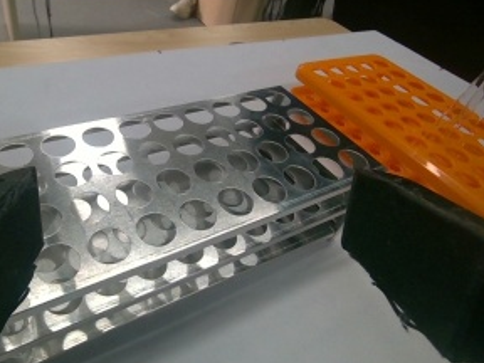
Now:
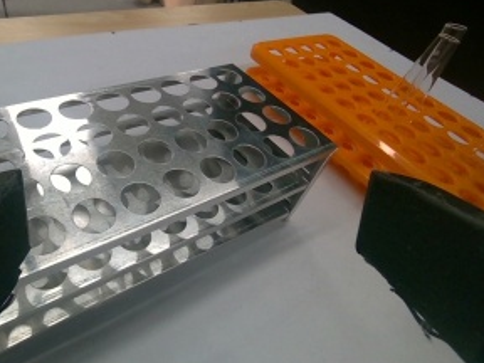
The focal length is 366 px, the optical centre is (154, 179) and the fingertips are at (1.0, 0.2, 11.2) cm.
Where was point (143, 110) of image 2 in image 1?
[197, 130]
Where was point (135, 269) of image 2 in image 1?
[184, 283]
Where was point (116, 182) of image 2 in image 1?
[175, 199]
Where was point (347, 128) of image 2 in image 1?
[394, 150]
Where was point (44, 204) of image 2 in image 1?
[111, 217]
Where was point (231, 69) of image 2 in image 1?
[278, 91]
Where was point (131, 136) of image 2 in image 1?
[187, 156]
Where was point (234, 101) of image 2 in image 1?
[281, 122]
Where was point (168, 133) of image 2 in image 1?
[222, 153]
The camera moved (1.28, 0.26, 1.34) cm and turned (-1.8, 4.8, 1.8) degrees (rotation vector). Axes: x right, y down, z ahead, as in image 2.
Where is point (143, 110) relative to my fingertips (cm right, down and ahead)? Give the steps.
Same point in image 1: (197, 130)
Lens distortion: small
Corrected for the turn = (197, 130) rotated by (1.8, -4.8, -1.8) degrees = (165, 118)
Disparity in x = 165 - 143 = 22 px
Pixels from centre = 165 - 154 = 11 px
Depth = (focal length * move right - pixels from centre * move ahead) / disparity = (366 * 1.28 - 11 * 1.34) / 22 = (468.48 - 14.74) / 22 = 453.74 / 22 = 20.6 cm
Right of the camera = (x - centre x) * depth / focal length = (143 - 154) * 20.6 / 366 = -0.6 cm
Down from the camera = (y - centre y) * depth / focal length = (110 - 179) * 20.6 / 366 = -3.9 cm
Offset = (right, down, depth) - fingertips = (-0.6, -3.9, 20.6) - (1.0, 0.2, 11.2) = (-1.6, -4.1, 9.4) cm
Is that point where the fingertips would close? no
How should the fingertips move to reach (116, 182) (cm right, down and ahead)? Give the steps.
Same point in image 1: (175, 199)
Lens distortion: small
Corrected for the turn = (175, 199) rotated by (1.8, -4.8, -1.8) degrees = (145, 187)
Disparity in x = 145 - 116 = 29 px
Pixels from centre = 145 - 154 = -9 px
Depth = (focal length * move right - pixels from centre * move ahead) / disparity = (366 * 1.28 - (-9) * 1.34) / 29 = (468.48 - (-12.06)) / 29 = 480.54 / 29 = 16.6 cm
Right of the camera = (x - centre x) * depth / focal length = (116 - 154) * 16.6 / 366 = -1.7 cm
Down from the camera = (y - centre y) * depth / focal length = (182 - 179) * 16.6 / 366 = 0.1 cm
Offset = (right, down, depth) - fingertips = (-1.7, 0.1, 16.6) - (1.0, 0.2, 11.2) = (-2.7, -0.1, 5.4) cm
Is that point where the fingertips would close? no
